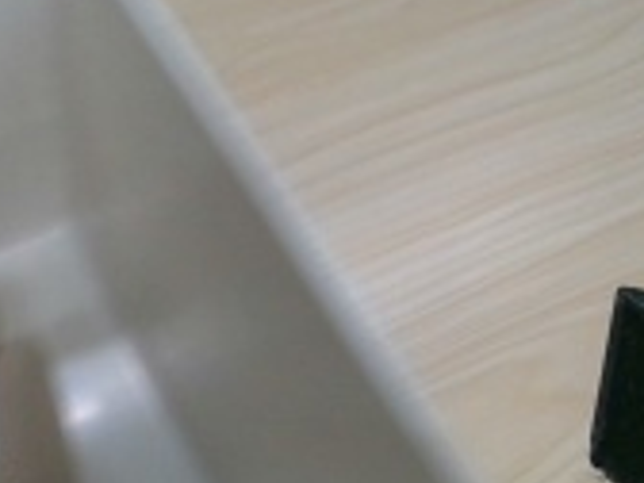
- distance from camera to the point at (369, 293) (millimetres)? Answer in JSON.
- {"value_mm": 305}
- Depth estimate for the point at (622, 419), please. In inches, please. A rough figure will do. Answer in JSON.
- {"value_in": 4}
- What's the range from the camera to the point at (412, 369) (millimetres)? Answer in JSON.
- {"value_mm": 293}
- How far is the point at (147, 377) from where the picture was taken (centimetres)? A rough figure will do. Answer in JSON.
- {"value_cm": 27}
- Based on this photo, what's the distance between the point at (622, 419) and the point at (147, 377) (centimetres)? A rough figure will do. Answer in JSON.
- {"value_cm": 20}
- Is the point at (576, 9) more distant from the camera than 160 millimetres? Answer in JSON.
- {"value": true}
